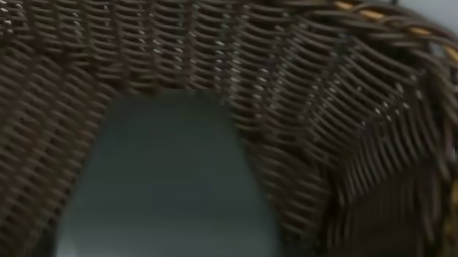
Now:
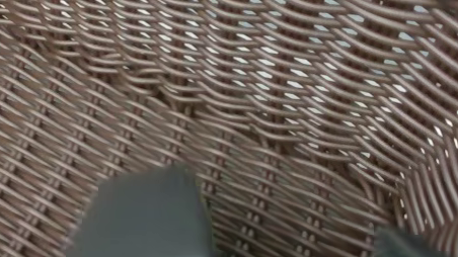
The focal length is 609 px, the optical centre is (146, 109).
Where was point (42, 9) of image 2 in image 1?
[58, 28]
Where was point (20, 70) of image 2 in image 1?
[42, 77]
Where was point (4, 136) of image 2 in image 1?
[31, 131]
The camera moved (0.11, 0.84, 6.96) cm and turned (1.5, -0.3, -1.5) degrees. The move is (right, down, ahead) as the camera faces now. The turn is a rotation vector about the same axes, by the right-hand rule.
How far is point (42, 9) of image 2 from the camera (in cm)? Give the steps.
In image 1: (58, 28)
Lens distortion: small
Corrected for the turn = (58, 28) rotated by (-1.5, 0.3, 1.5) degrees = (63, 42)
Shift in y = 42 - 9 = 33 px
Pixels from centre = 42 - 109 = -67 px
Depth = (focal length * move down - pixels from centre * move ahead) / shift = (609 * 0.84 - (-67) * 6.96) / 33 = (511.56 - (-466.32)) / 33 = 977.88 / 33 = 29.6 cm
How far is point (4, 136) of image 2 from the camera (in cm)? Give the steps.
In image 1: (31, 131)
Lens distortion: small
Corrected for the turn = (31, 131) rotated by (-1.5, 0.3, 1.5) degrees = (33, 144)
Shift in x = 33 - 4 = 29 px
Pixels from centre = 33 - 146 = -113 px
Depth = (focal length * move right - pixels from centre * move ahead) / shift = (609 * 0.11 - (-113) * 6.96) / 29 = (66.99 - (-786.48)) / 29 = 853.47 / 29 = 29.4 cm
